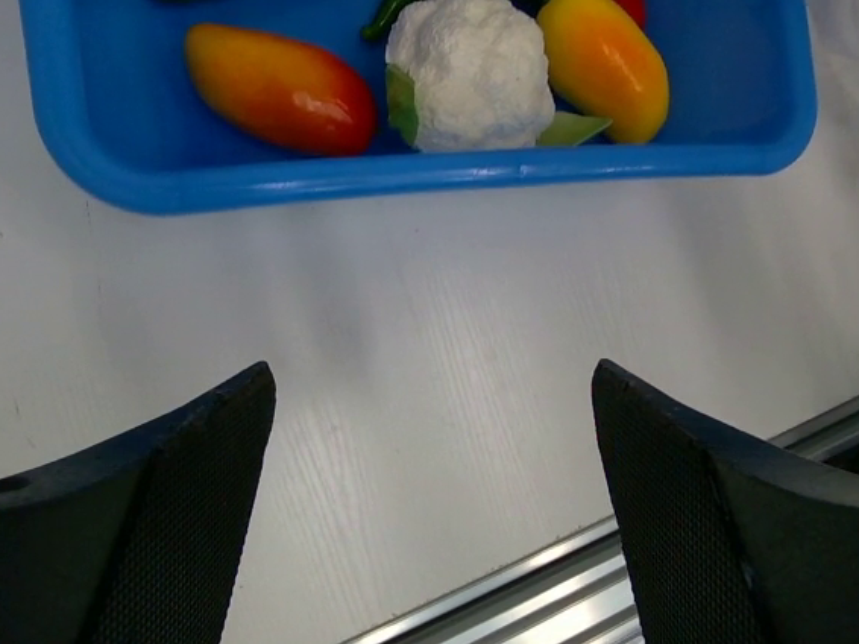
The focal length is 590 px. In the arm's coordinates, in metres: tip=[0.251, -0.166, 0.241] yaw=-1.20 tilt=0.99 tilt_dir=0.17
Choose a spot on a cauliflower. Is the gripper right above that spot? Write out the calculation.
Cauliflower: pixel (471, 67)
Spot straight below the gripper: (325, 352)
Offset right in the picture ≈ 0.066 m
Offset up in the picture ≈ 0.151 m
Picture right, in the arm's axes = (cos(yaw), sin(yaw)) = (cos(-1.20), sin(-1.20)) = (0.362, -0.932)
Picture up, in the arm's axes = (-sin(yaw), cos(yaw)) = (0.932, 0.362)
Move = offset right × picture right + offset up × picture up = 0.066 × (0.362, -0.932) + 0.151 × (0.932, 0.362) = (0.165, -0.007) m
New position = tip + move = (0.251, -0.166) + (0.165, -0.007) = (0.416, -0.173) m
Distance to move = √(0.165² + (-0.007)²) = 0.165 m
Lined up (within 0.02 m)? 0.165 ≥ 0.02, so no
